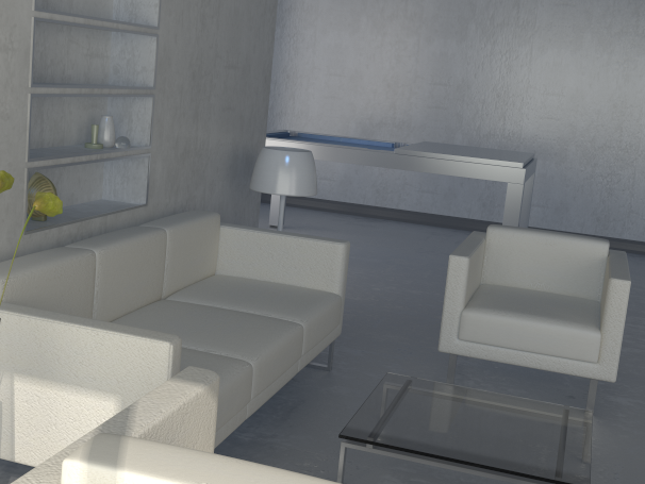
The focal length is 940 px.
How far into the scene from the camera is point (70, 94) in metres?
3.34

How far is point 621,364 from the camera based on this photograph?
4.88 metres

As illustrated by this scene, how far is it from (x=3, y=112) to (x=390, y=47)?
20.3 ft

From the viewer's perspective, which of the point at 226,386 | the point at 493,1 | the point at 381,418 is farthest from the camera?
the point at 493,1

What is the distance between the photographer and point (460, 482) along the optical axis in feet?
10.6

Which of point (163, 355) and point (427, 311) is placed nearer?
point (163, 355)

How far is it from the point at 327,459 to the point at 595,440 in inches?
45.1

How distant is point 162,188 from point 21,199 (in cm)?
110

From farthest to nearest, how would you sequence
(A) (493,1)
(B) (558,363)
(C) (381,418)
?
(A) (493,1) > (B) (558,363) > (C) (381,418)

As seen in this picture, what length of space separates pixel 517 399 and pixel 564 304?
907mm

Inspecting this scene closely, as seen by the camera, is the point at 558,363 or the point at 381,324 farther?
the point at 381,324

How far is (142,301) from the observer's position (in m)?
3.62

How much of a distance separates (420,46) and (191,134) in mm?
4715

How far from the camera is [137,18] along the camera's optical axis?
155 inches

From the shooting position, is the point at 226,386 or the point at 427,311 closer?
the point at 226,386

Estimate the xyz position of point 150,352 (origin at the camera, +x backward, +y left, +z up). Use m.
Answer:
(-2.48, 0.46, -0.29)

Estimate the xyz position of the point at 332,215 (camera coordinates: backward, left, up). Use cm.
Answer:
(-896, -9, 25)

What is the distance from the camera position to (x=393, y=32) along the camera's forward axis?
8741 mm

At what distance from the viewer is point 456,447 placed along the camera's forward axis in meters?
3.04

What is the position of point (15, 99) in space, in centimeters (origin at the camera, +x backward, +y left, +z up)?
(-303, 100, 47)

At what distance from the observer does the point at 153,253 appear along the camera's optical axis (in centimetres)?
365

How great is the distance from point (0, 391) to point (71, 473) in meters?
1.17

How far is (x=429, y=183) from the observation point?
885 centimetres
